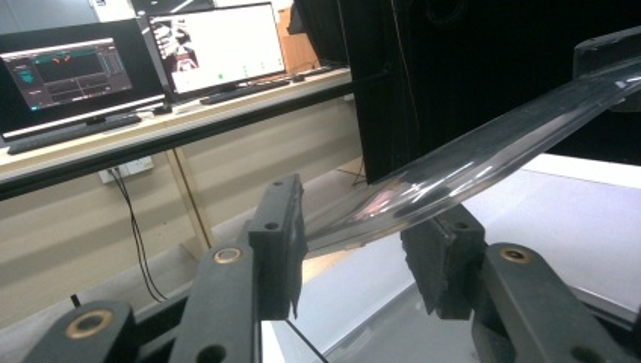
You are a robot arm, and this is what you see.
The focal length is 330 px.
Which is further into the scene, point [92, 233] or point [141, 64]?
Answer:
point [141, 64]
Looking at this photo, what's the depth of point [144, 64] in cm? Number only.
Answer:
140.6
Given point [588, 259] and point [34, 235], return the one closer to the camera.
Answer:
point [588, 259]
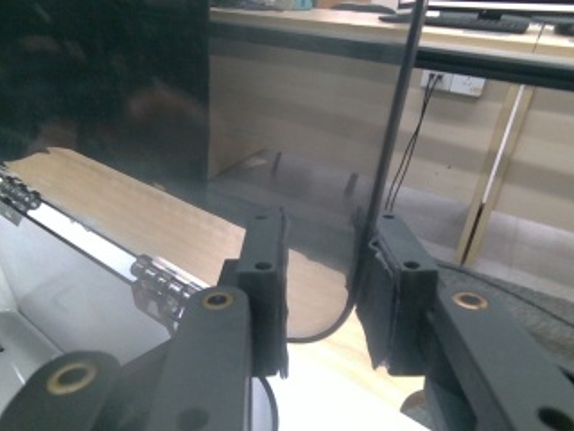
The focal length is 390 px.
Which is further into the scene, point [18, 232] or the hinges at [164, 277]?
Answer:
point [18, 232]
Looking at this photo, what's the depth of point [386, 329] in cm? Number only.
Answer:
7.9
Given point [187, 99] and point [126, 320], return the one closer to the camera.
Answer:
point [187, 99]
